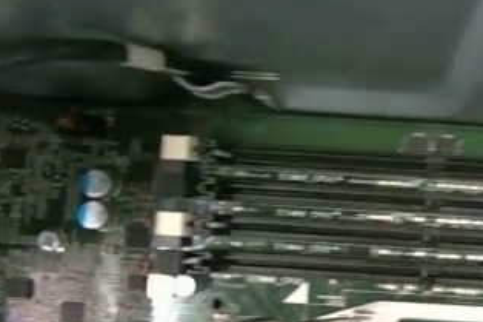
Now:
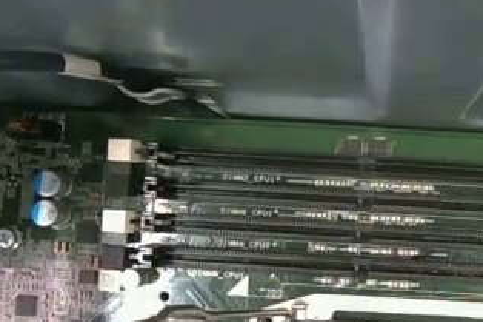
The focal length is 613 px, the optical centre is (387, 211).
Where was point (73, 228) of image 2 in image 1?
[121, 231]
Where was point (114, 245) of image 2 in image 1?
[168, 249]
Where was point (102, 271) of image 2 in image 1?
[151, 277]
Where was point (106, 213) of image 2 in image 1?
[161, 215]
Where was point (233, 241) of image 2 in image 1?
[291, 244]
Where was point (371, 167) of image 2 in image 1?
[439, 166]
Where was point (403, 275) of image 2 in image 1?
[473, 281]
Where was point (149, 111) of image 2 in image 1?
[202, 106]
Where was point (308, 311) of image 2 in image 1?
[372, 320]
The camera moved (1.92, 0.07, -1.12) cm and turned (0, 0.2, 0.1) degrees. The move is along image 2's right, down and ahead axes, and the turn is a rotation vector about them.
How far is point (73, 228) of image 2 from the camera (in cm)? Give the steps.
Same point in image 1: (121, 231)
Lens distortion: small
With the camera's turn undone = (121, 231) rotated by (0, -0.2, -0.1) degrees = (118, 231)
Disparity in x = 118 - 73 = 45 px
Pixels from centre = 118 - 387 = -269 px
Depth = (focal length * move right - pixels from centre * move ahead) / disparity = (613 * 1.92 - (-269) * (-1.12)) / 45 = (1176.96 - 301.28) / 45 = 875.68 / 45 = 19.5 cm
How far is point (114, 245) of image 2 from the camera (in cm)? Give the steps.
Same point in image 1: (168, 249)
Lens distortion: small
With the camera's turn undone = (168, 249) rotated by (0, -0.2, -0.1) degrees = (166, 249)
Disparity in x = 166 - 114 = 52 px
Pixels from centre = 166 - 387 = -221 px
Depth = (focal length * move right - pixels from centre * move ahead) / disparity = (613 * 1.92 - (-221) * (-1.12)) / 52 = (1176.96 - 247.52) / 52 = 929.44 / 52 = 17.9 cm
